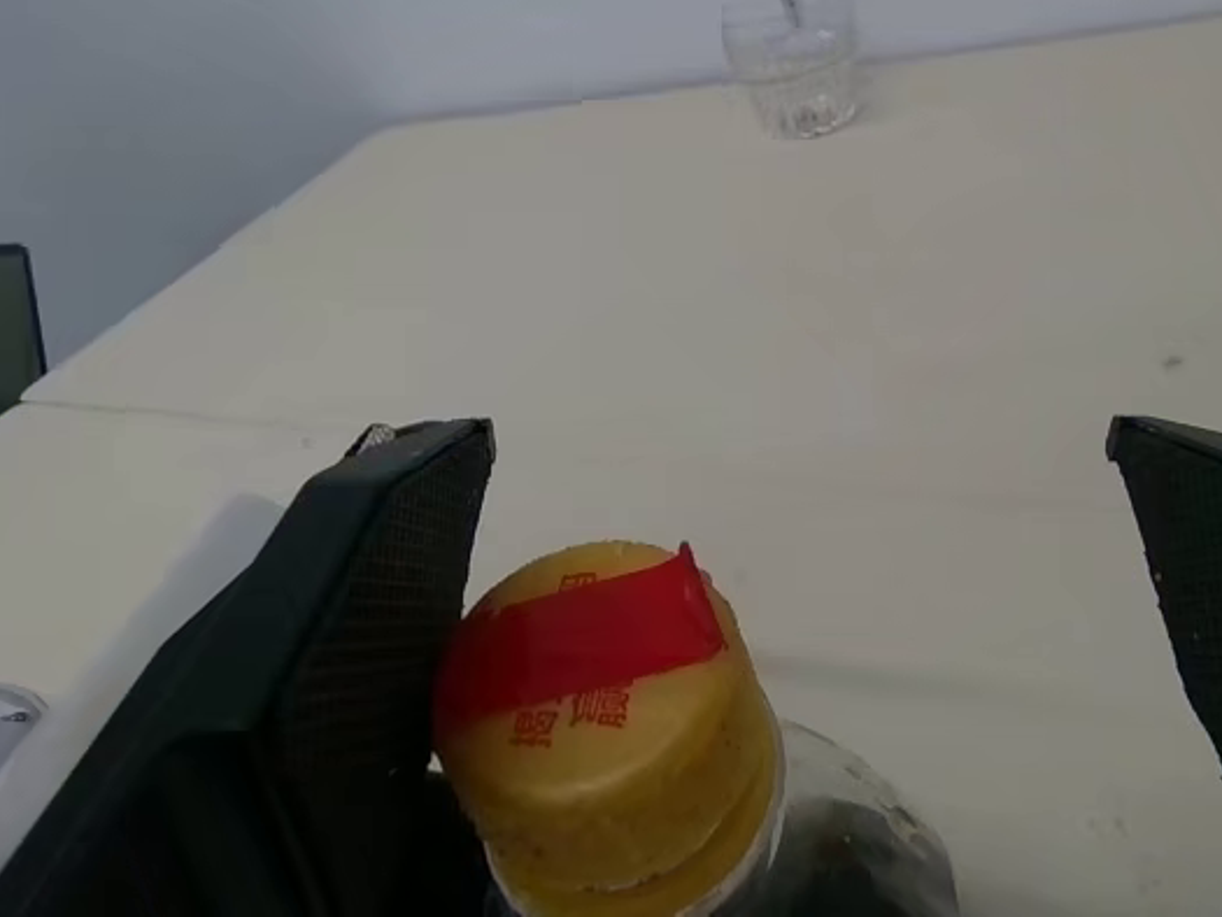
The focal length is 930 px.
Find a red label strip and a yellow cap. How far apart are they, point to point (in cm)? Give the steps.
Red label strip: pixel (641, 624), depth ≈ 8.4 cm
Yellow cap: pixel (615, 801), depth ≈ 7.2 cm
Difference across the image ≈ 1.1 cm
Depth difference = 8.4 - 7.2 = 1.2 cm
Straight-line distance = √(difference across the image² + depth difference²) = √(1.1² + 1.2²) = 1.6 cm
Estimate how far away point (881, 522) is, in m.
0.298
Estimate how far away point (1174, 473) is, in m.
0.091
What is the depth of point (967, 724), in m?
0.234
